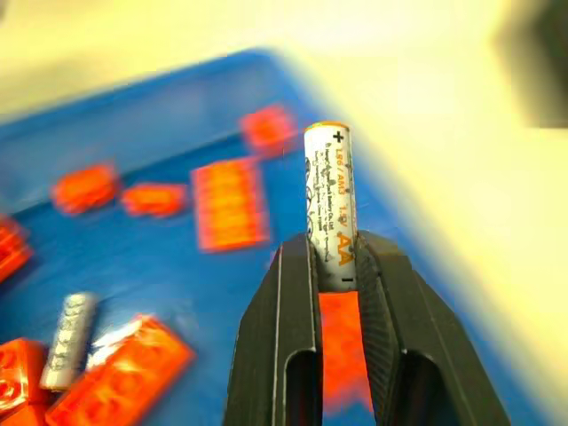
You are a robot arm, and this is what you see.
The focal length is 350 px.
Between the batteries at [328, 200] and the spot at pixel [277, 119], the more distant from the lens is the spot at pixel [277, 119].
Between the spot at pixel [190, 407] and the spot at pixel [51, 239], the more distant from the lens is the spot at pixel [51, 239].
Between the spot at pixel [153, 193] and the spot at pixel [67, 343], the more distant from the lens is the spot at pixel [153, 193].
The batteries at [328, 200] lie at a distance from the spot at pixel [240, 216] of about 12.7 cm.
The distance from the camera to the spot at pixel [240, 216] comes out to 21.5 cm.
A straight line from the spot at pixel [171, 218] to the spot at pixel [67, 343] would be 8.8 cm long.
